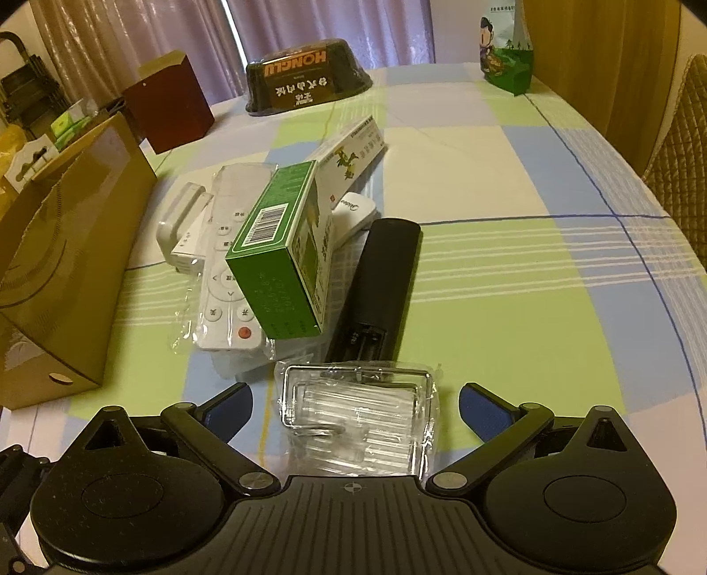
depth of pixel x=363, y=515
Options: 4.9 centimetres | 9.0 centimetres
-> 4.9 centimetres
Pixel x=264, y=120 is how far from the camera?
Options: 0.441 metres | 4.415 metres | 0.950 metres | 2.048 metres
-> 0.441 metres
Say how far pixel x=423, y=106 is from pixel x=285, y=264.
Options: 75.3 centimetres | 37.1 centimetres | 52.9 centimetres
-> 37.1 centimetres
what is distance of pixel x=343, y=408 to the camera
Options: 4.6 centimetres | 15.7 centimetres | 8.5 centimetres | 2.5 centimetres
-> 15.7 centimetres
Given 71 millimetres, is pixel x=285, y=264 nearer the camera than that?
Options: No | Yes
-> No
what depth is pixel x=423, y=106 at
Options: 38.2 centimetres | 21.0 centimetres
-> 38.2 centimetres
